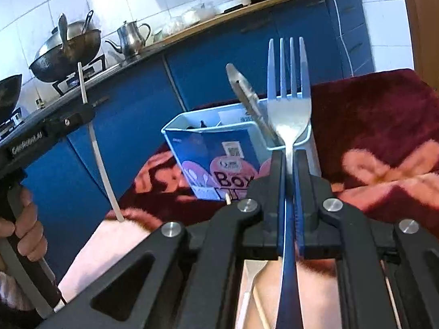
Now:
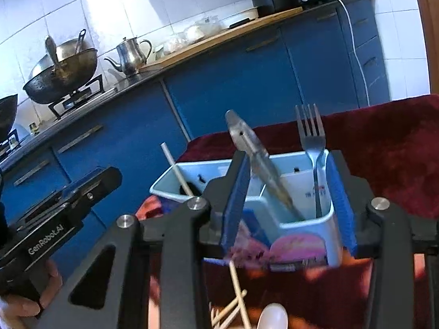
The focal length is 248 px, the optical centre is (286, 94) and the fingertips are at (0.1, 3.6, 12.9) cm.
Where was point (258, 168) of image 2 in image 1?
[250, 111]
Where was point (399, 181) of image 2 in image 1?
[369, 129]
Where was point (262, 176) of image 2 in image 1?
[254, 116]
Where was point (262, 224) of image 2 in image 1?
[254, 145]
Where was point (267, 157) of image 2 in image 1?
[258, 102]
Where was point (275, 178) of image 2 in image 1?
[265, 117]
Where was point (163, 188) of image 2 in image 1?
[174, 127]
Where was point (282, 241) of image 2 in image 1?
[269, 162]
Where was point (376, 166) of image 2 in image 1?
[350, 119]
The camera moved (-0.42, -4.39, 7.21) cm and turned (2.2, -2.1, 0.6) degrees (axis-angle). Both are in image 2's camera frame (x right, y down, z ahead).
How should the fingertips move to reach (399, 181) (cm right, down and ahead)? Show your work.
Same point in image 1: (369, 129)
Lens distortion: too large to triangulate
Estimated depth ≈ 28.2 cm
Right of the camera ≈ 14.6 cm
Down from the camera ≈ 11.2 cm
Offset = (right, down, depth) − fingertips = (14.6, 11.2, 28.2) − (0.1, 3.6, 12.9) = (14.5, 7.6, 15.3) cm
Is that point where the fingertips would close? no
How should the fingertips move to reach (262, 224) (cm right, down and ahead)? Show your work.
Same point in image 1: (254, 145)
Lens distortion: too large to triangulate
Estimated depth ≈ 18.1 cm
Right of the camera ≈ -2.0 cm
Down from the camera ≈ 10.6 cm
Offset = (right, down, depth) − fingertips = (-2.0, 10.6, 18.1) − (0.1, 3.6, 12.9) = (-2.1, 7.0, 5.2) cm
Is that point where the fingertips would close? no
